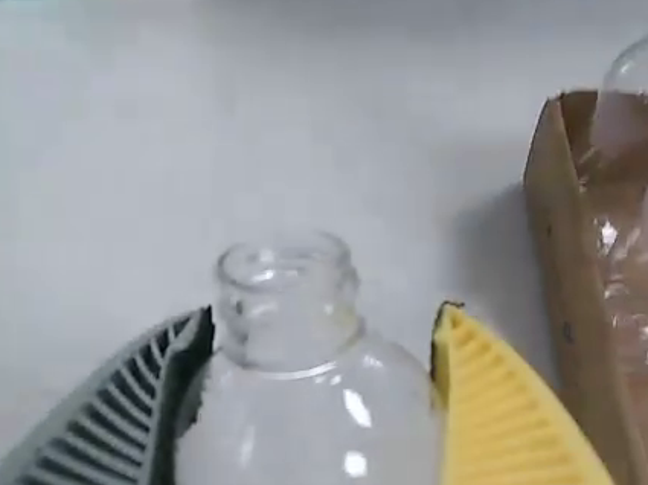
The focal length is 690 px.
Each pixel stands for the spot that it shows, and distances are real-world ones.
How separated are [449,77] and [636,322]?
0.187m

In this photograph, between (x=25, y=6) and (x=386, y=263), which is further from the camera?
(x=25, y=6)

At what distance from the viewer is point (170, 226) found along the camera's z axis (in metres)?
0.372

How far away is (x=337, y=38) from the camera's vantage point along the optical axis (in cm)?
45.9

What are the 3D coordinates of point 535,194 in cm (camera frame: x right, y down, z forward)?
(10.4, -2.4, 34.4)

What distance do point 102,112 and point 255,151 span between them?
4.25 inches

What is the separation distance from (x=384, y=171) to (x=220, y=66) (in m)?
0.143

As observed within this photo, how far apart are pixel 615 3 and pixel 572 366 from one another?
0.283m

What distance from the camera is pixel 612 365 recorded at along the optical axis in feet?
0.800

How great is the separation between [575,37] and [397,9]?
0.381 ft

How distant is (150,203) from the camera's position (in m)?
0.382

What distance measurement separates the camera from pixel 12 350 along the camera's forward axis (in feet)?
1.075

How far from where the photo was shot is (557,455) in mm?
99

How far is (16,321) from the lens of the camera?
338mm

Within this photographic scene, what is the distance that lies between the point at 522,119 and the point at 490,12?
0.100 meters

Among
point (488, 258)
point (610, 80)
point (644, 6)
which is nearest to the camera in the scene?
point (610, 80)

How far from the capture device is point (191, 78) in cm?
44.3

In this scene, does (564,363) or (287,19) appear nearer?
(564,363)

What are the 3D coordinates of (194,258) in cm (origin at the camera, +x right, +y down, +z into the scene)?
(-6.8, 0.8, 35.8)

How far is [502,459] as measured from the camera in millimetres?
99

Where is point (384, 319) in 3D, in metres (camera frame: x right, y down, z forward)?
(0.029, 0.037, 0.331)

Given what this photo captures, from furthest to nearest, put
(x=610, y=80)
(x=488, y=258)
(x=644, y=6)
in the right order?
(x=644, y=6)
(x=488, y=258)
(x=610, y=80)

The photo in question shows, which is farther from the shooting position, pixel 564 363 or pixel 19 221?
pixel 19 221
